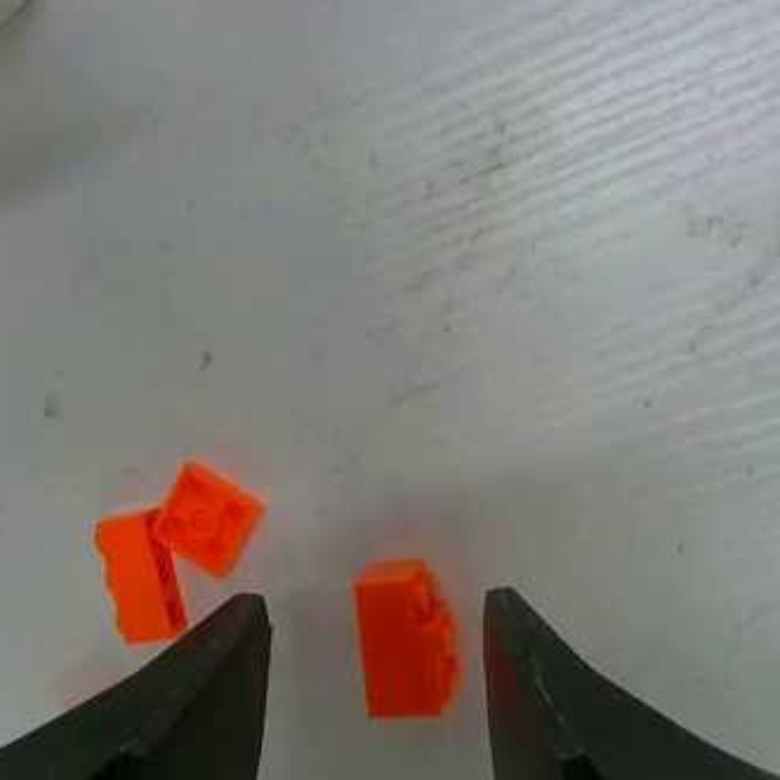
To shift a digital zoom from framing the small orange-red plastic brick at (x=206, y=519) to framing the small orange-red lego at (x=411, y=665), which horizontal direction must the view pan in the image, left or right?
Right

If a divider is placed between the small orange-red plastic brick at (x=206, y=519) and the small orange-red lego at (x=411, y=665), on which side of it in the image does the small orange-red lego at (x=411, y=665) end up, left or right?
Right

